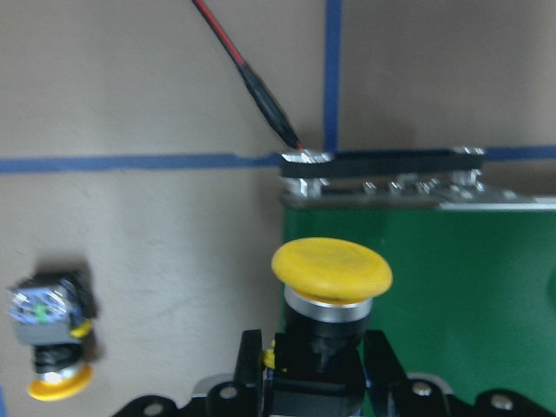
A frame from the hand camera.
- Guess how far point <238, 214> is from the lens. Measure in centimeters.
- Around 28.2 centimeters.
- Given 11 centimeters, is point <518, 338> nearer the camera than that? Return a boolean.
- False
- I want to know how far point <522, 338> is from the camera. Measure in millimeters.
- Around 237 millimeters.
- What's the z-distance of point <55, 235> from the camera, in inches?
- Around 10.9 inches.
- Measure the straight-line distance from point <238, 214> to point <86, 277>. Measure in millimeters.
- Around 117 millimeters.
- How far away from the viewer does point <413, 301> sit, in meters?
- Around 0.226 meters.
